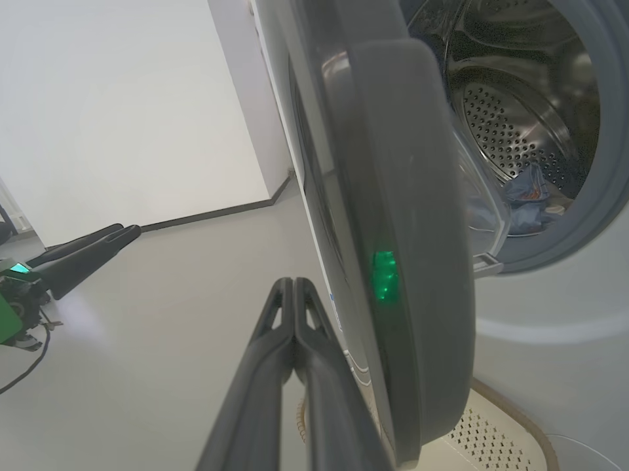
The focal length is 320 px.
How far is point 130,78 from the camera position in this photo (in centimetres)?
155.8

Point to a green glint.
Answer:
(383, 275)

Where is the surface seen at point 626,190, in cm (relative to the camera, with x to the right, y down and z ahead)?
(24.4, -3.5, 27.0)

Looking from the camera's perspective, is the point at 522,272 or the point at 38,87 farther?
the point at 38,87

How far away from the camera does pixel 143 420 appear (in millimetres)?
710

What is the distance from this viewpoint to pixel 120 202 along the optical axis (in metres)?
1.85

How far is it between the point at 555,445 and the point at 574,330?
183mm

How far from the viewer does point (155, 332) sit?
1035mm

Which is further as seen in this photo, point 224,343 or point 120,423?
point 224,343

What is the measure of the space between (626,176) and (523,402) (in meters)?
0.31

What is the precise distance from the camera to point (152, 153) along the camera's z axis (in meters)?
1.70

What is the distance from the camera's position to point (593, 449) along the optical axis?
1.194 feet

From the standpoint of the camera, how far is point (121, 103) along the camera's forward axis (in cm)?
160.6

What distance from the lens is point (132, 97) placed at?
1591mm

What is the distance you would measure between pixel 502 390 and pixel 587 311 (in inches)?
7.02

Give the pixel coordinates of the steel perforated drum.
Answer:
(513, 131)

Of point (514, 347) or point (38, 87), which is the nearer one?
point (514, 347)

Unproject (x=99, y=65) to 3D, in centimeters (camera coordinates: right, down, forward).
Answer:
(-107.2, -85.3, 153.5)

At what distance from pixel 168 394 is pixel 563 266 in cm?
85.8
